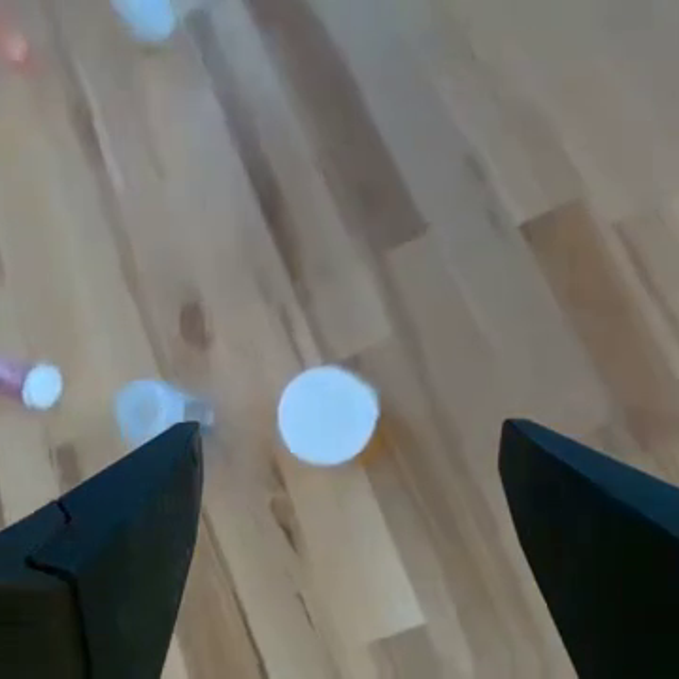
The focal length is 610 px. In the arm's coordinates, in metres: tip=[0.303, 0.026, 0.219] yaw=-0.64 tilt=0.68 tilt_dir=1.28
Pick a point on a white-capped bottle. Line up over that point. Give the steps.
White-capped bottle: pixel (329, 414)
Spot straight below the gripper: (438, 487)
Gap right in the picture ≈ -0.043 m
Gap up in the picture ≈ 0.031 m
Picture right, in the arm's axes = (cos(yaw), sin(yaw)) = (cos(-0.64), sin(-0.64)) = (0.802, -0.597)
Picture up, in the arm's axes = (-sin(yaw), cos(yaw)) = (0.597, 0.802)
Move = gap right * picture right + gap up * picture up = -0.043 * (0.802, -0.597) + 0.031 * (0.597, 0.802) = (-0.016, 0.051) m
Target = tip + move = (0.303, 0.026) + (-0.016, 0.051) = (0.287, 0.077) m
Distance to move = sqrt((-0.016)^2 + 0.051^2) = 0.053 m
Lined up before moving (within 0.02 m)? 0.053 >= 0.02, so no
